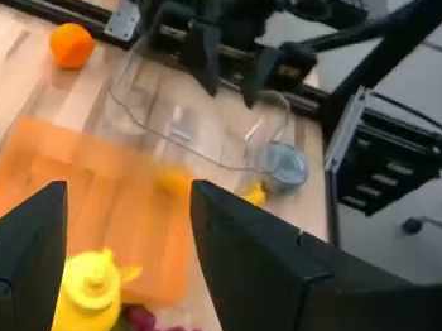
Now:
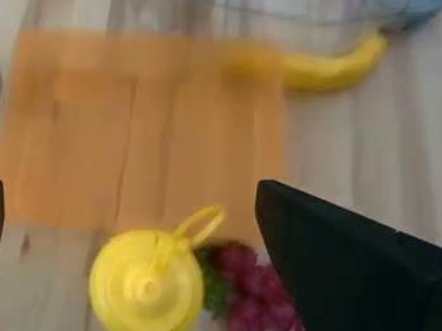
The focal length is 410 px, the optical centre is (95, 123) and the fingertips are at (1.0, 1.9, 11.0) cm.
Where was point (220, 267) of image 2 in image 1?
[129, 320]
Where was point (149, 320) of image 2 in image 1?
[90, 297]
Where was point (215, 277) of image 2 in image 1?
[124, 327]
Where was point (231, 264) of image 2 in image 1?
[137, 319]
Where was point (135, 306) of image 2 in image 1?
[83, 286]
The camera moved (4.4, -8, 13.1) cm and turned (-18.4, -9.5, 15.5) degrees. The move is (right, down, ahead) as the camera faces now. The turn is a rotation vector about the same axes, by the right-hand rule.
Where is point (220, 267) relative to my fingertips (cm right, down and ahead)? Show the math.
Same point in image 1: (129, 320)
Lens distortion: small
Corrected for the turn = (129, 320) rotated by (18.4, 9.5, -15.5) degrees = (225, 157)
Shift in y = 157 - 267 = -110 px
Pixels from centre = 157 - 123 = 34 px
Depth = (focal length × move down - pixels from centre × move ahead) / shift = (410 × (-8) - 34 × 13.1) / (-110) = (-3280 - 445.4) / (-110) = -3725.4 / (-110) = 33.9 cm
Right of the camera = (x - centre x) × depth / focal length = (220 - 95) × 33.9 / 410 = 10.3 cm
Down from the camera = (y - centre y) × depth / focal length = (267 - 123) × 33.9 / 410 = 11.9 cm
Offset = (right, down, depth) - fingertips = (10.3, 11.9, 33.9) - (1.0, 1.9, 11.0) = (9.3, 10.0, 22.9) cm
Between the fingers? no
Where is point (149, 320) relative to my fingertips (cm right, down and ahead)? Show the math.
Same point in image 1: (90, 297)
Lens distortion: small
Corrected for the turn = (90, 297) rotated by (18.4, 9.5, -15.5) degrees = (183, 145)
Shift in y = 145 - 320 = -175 px
Pixels from centre = 145 - 123 = 22 px
Depth = (focal length × move down - pixels from centre × move ahead) / shift = (410 × (-8) - 22 × 13.1) / (-175) = (-3280 - 288.2) / (-175) = -3568.2 / (-175) = 20.4 cm
Right of the camera = (x - centre x) × depth / focal length = (149 - 95) × 20.4 / 410 = 2.7 cm
Down from the camera = (y - centre y) × depth / focal length = (320 - 123) × 20.4 / 410 = 9.8 cm
Offset = (right, down, depth) - fingertips = (2.7, 9.8, 20.4) - (1.0, 1.9, 11.0) = (1.7, 7.9, 9.4) cm
Between the fingers? no
